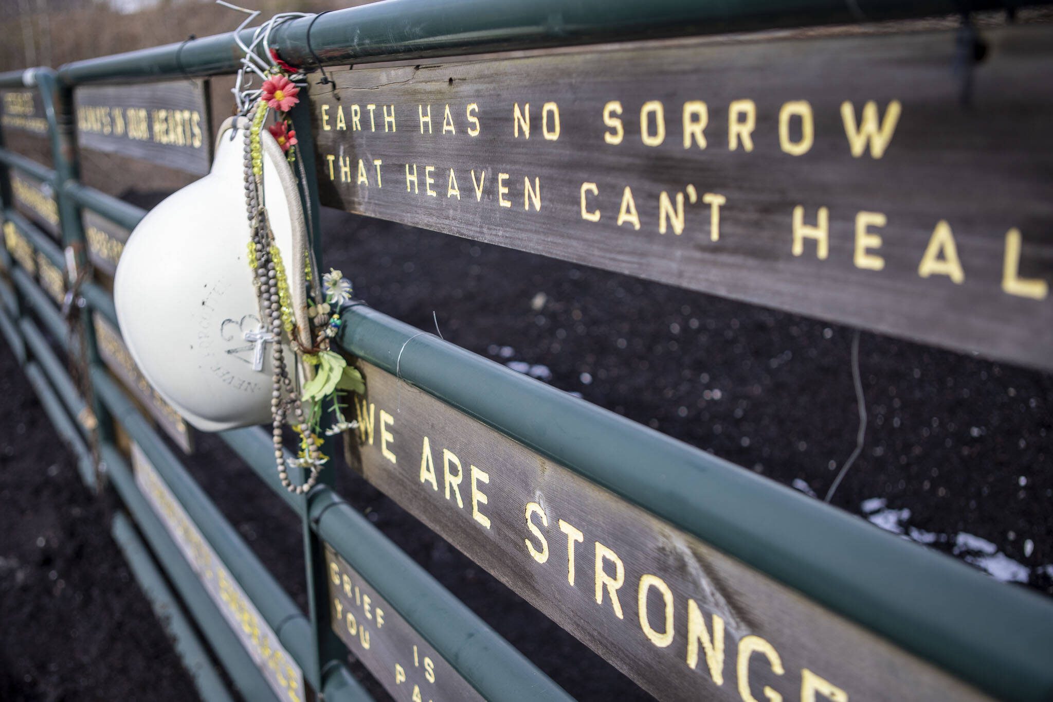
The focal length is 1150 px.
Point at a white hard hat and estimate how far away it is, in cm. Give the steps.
Pixel: (211, 288)
Edges: (192, 423), (238, 118)
Apparent span = sqrt((238 - 192)^2 + (423 - 118)^2) = 308 px
Real span ≈ 27.6 cm
Depth = focal length * real span / apparent span = 1150 * 27.6 / 308 = 103.1 cm
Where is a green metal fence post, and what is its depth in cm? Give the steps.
Pixel: (73, 230)
Edges: (51, 69), (101, 485)
Apparent span = sqrt((101 - 51)^2 + (485 - 69)^2) = 419 px
Real span ≈ 67.5 cm
Depth = focal length * real span / apparent span = 1150 * 67.5 / 419 = 185.3 cm
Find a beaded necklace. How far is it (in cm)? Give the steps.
Pixel: (276, 312)
Edges: (251, 110), (304, 492)
Apparent span = sqrt((304 - 251)^2 + (492 - 110)^2) = 386 px
Real span ≈ 34.2 cm
Depth = focal length * real span / apparent span = 1150 * 34.2 / 386 = 101.9 cm
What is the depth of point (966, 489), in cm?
204.5
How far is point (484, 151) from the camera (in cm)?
83.3
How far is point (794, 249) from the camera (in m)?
0.682
